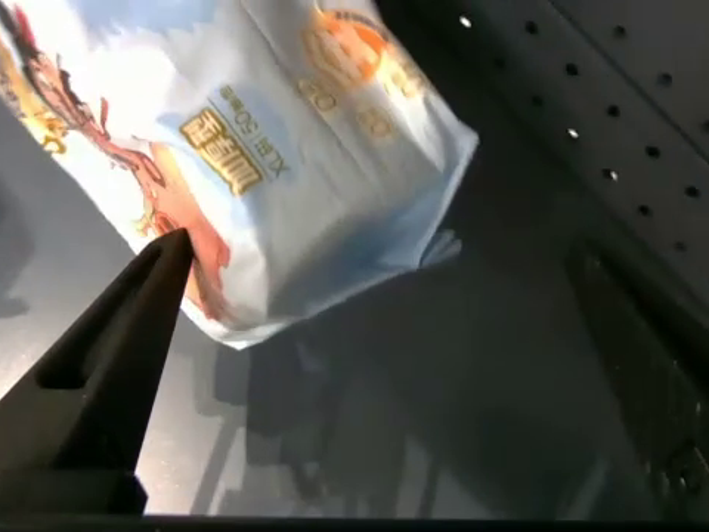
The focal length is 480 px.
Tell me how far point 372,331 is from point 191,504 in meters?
0.10

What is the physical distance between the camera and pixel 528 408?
22.5 cm

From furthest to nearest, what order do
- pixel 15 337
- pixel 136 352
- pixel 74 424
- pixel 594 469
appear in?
pixel 594 469, pixel 15 337, pixel 136 352, pixel 74 424

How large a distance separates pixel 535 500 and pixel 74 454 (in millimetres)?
207

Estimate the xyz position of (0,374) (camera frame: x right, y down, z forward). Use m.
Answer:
(-0.129, 0.040, 0.173)

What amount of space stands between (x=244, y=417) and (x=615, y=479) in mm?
172

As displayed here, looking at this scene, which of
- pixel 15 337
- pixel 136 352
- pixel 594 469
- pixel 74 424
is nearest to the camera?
pixel 74 424

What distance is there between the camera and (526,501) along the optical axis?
0.22 meters

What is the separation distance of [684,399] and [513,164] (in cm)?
17.5

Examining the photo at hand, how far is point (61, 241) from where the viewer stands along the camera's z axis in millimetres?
186

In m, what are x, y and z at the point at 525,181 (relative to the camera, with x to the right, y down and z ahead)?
(0.083, -0.041, 0.240)

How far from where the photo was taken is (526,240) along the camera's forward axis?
23.8 centimetres

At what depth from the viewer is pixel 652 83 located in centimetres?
18.7

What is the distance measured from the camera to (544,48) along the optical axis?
0.21 m

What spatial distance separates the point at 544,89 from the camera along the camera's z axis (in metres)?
0.22

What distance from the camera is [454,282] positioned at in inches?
8.93

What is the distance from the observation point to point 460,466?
0.699 feet

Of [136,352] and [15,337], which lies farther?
[15,337]

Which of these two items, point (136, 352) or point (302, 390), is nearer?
point (136, 352)

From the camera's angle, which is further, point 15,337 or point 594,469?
point 594,469

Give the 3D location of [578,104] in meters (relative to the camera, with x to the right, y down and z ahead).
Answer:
(0.098, -0.071, 0.216)

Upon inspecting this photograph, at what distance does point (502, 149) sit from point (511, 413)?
0.12 metres

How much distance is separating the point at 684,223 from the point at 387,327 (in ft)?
0.47
